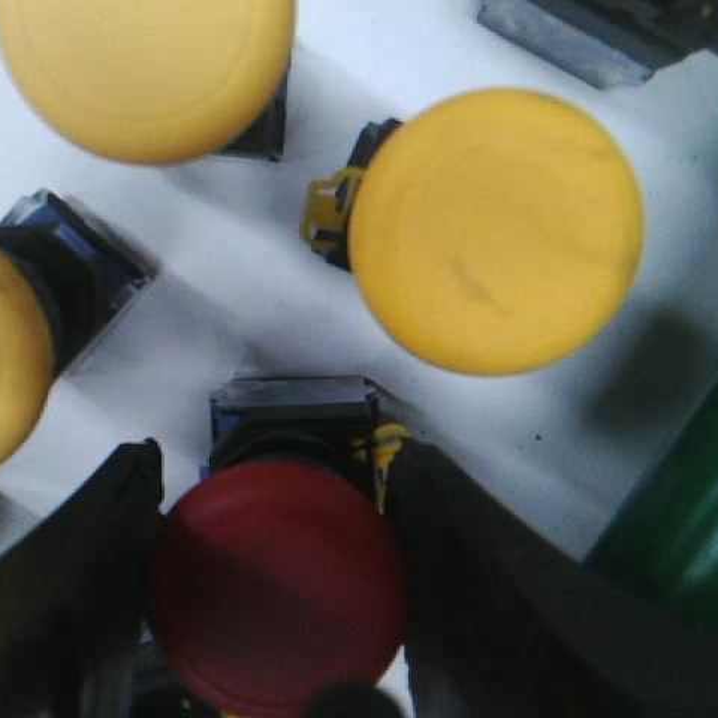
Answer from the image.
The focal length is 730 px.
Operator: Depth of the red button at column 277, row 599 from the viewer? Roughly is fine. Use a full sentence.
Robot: From the lens, the red button at column 277, row 599 is about 102 mm away.
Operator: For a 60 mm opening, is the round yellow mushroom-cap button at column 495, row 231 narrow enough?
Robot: yes
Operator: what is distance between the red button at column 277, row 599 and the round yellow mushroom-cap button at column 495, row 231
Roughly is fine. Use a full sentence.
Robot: The estimated distance from the round yellow mushroom-cap button at column 495, row 231 to the red button at column 277, row 599 is 58 mm.
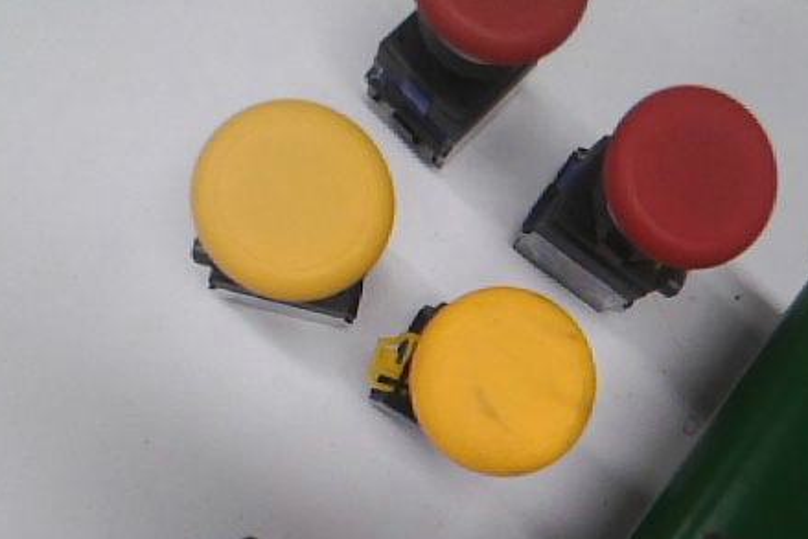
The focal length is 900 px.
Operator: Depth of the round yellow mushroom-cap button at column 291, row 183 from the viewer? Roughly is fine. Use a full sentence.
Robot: From the lens, the round yellow mushroom-cap button at column 291, row 183 is about 172 mm away.
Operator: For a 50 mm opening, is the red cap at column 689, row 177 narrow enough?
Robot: yes
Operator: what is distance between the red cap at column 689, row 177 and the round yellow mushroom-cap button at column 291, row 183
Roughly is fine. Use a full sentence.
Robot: The estimated distance from the round yellow mushroom-cap button at column 291, row 183 to the red cap at column 689, row 177 is 81 mm.
